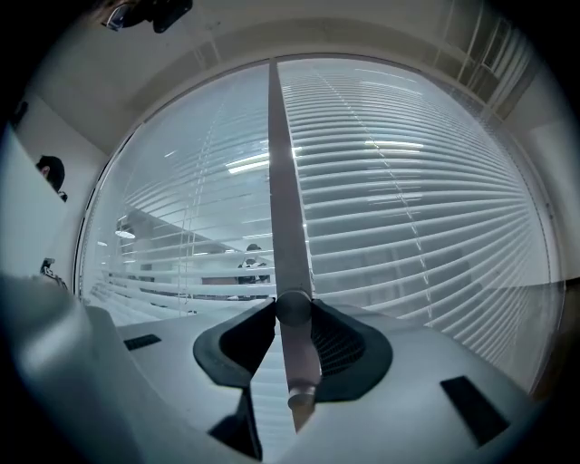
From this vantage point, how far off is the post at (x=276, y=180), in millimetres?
156 mm

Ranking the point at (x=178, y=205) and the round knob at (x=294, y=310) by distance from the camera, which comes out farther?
The point at (x=178, y=205)

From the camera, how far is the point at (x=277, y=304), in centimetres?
10.5 cm

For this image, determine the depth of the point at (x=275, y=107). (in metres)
0.222 m

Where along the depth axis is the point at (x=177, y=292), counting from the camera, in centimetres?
16.1 cm

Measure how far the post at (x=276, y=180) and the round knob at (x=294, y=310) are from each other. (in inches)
5.4 in

